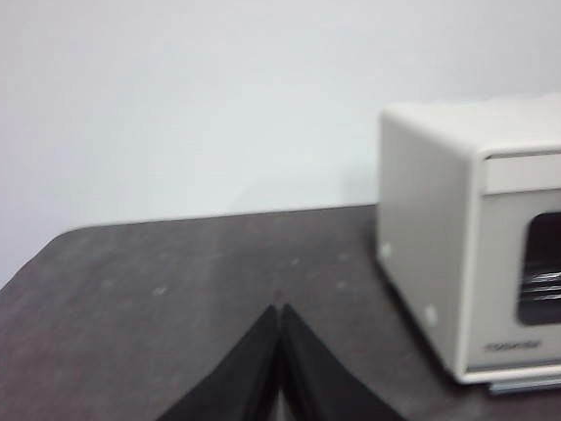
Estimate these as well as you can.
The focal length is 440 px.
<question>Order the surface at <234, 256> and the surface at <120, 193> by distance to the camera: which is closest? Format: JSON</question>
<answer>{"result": "surface at <234, 256>"}</answer>
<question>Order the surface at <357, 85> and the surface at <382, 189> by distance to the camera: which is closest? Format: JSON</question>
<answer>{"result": "surface at <382, 189>"}</answer>
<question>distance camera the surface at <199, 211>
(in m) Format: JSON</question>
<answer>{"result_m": 0.740}</answer>
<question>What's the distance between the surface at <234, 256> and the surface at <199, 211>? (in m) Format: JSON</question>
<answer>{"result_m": 0.162}</answer>
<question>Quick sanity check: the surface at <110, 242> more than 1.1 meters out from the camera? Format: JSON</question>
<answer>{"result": false}</answer>
